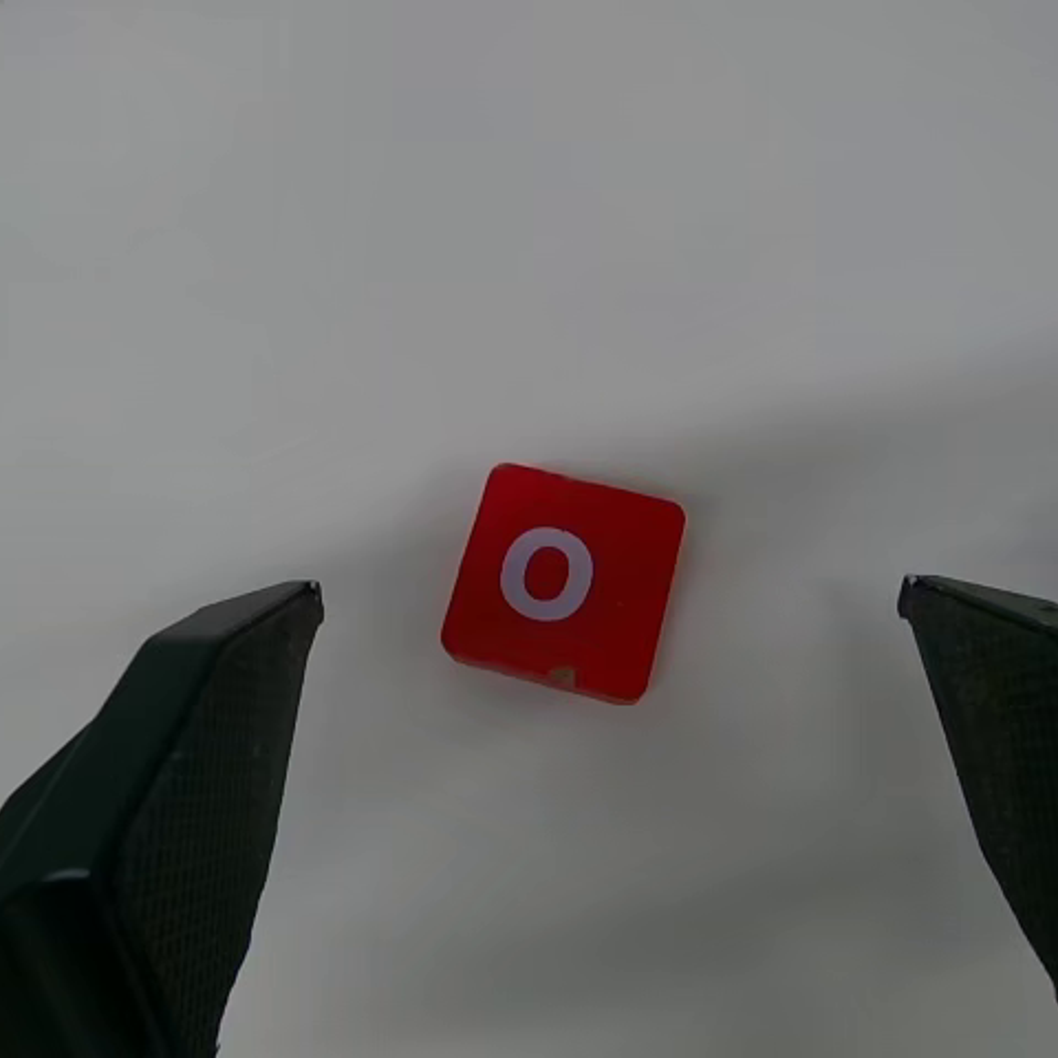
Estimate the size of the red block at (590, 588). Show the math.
Physical size: about 2.9 cm
Opposite edges: (464, 559), (663, 606)
Size in pixels = sqrt((663 - 464)^2 + (606 - 559)^2) = 204 px
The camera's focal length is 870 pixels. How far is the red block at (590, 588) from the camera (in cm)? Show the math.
Distance from the camera = focal length * physical size / size in pixels = 870 * 2.9 / 204 = 12.4 cm
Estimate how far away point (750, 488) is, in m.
0.139
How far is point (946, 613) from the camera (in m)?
0.096
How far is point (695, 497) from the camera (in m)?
0.139
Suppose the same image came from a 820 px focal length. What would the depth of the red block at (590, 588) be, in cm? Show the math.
Distance from the camera = focal length * physical size / size in pixels = 820 * 2.9 / 204 = 11.7 cm
